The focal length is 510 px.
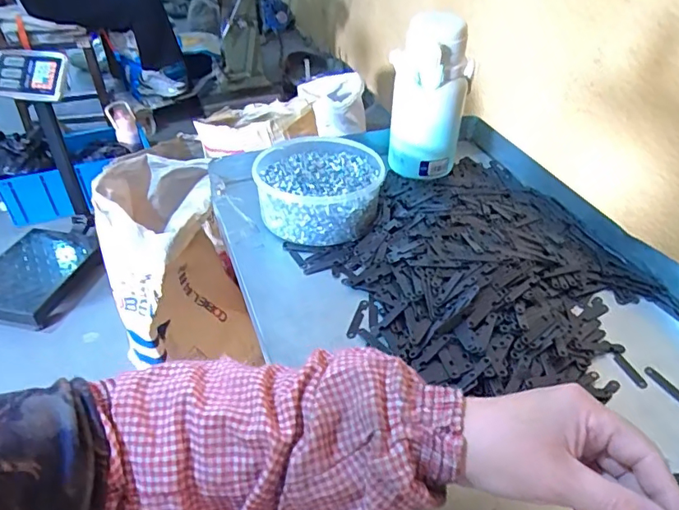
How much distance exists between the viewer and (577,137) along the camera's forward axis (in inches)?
62.73

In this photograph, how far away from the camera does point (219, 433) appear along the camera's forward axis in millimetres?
301

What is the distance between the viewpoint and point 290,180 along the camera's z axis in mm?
599

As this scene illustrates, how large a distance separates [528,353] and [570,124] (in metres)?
1.407

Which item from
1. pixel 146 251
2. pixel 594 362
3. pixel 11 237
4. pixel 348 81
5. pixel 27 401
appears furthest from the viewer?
pixel 348 81

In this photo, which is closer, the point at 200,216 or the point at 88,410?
the point at 88,410

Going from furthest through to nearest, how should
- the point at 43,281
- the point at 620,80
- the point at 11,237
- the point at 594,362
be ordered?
1. the point at 11,237
2. the point at 43,281
3. the point at 620,80
4. the point at 594,362

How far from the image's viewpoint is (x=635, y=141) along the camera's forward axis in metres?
1.426

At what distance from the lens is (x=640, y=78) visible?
1.353 metres

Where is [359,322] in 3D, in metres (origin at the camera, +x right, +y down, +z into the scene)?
(0.019, 0.064, 0.494)

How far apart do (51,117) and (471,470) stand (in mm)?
1970

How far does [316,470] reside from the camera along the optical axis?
287 millimetres

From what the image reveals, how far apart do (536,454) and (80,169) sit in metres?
2.224

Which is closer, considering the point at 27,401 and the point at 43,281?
the point at 27,401

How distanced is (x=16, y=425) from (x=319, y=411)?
0.520ft

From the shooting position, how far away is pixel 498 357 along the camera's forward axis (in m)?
0.426

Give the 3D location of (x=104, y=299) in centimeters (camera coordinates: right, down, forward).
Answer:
(-76.1, 14.3, 166.8)

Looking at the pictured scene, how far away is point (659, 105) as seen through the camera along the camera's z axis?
1.348 meters

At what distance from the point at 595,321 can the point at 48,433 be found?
0.456 metres

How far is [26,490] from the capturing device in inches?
10.00

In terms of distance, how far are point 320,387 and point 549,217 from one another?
1.411 ft

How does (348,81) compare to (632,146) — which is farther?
(348,81)

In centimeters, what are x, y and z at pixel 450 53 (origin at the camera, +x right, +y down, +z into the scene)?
(12.9, -23.5, 60.1)
